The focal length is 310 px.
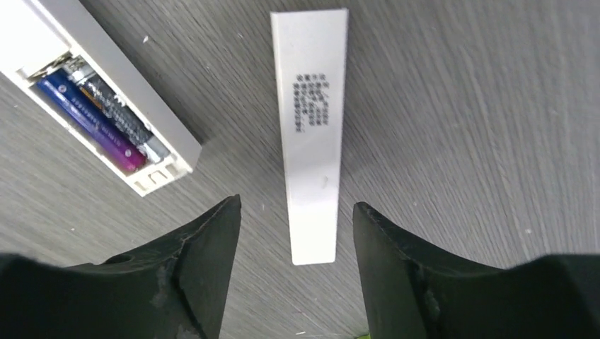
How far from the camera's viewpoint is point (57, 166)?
0.491ft

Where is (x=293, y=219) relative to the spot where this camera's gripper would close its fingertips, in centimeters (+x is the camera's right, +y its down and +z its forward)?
(-0.2, 1.1, 2.9)

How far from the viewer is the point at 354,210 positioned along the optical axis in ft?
0.47

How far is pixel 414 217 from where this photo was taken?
19.0 cm

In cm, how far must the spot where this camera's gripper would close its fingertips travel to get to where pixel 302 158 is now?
2.3

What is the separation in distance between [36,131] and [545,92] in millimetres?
239

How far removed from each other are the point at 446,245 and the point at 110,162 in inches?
8.05

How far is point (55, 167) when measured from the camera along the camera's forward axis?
150mm

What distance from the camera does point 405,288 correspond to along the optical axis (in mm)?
74

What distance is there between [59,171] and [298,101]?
4.94 inches

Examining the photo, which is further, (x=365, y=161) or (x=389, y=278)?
(x=365, y=161)

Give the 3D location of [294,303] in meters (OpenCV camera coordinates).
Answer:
(-0.006, 0.104, 0.239)

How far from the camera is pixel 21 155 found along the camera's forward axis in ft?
0.48

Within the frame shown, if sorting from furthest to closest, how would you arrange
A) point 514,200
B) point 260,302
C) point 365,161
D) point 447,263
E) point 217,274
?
1. point 260,302
2. point 514,200
3. point 365,161
4. point 217,274
5. point 447,263

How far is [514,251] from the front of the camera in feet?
0.72

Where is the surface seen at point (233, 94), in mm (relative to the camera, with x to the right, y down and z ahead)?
(-30, -34, 134)

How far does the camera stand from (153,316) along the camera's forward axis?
0.06 meters

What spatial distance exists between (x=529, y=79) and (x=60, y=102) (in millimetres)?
195

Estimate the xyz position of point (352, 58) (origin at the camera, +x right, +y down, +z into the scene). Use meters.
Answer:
(0.022, -0.048, 0.129)

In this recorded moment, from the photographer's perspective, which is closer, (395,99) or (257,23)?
(257,23)

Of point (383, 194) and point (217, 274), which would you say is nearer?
point (217, 274)

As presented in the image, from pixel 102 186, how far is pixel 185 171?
0.06 m

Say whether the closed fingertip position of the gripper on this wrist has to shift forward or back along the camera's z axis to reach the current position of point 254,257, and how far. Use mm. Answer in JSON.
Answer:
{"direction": "forward", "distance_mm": 53}

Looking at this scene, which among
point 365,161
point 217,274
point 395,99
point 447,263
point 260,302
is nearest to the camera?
point 447,263

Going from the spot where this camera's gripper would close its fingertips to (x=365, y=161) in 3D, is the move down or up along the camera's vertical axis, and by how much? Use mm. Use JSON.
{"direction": "up", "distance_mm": 22}

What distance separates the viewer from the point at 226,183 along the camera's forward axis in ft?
0.54
